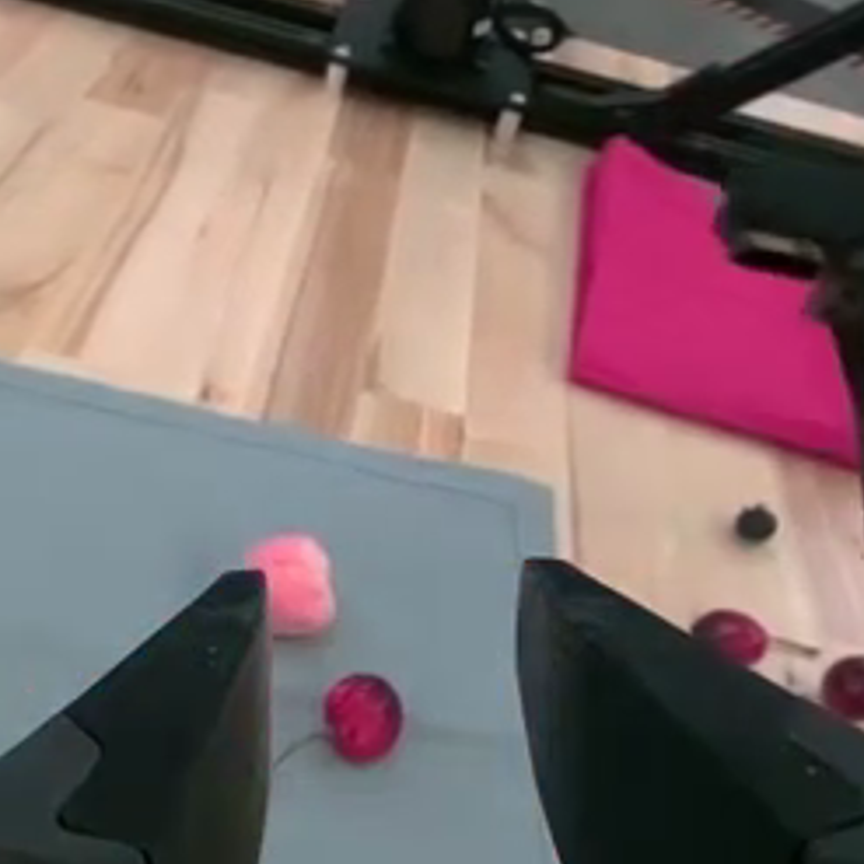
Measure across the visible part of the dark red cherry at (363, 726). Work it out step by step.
Actual span ≈ 2.5 cm
Endpoints: (363, 673), (363, 764)
Span in pixels = 764 - 673 = 91 px
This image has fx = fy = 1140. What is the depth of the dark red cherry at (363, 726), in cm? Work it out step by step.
Depth = focal length * actual span / span in pixels = 1140 * 2.5 / 91 = 31.3 cm
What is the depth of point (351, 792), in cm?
32.0
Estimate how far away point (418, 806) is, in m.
0.322
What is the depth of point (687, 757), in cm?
7.0
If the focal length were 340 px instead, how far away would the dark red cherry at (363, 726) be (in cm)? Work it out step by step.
Depth = focal length * actual span / span in pixels = 340 * 2.5 / 91 = 9.3 cm
